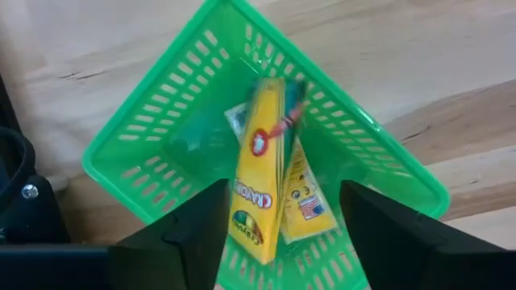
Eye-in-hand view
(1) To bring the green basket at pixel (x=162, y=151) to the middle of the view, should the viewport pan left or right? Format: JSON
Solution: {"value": "left"}
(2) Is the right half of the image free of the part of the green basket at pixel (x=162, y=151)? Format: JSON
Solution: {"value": "yes"}
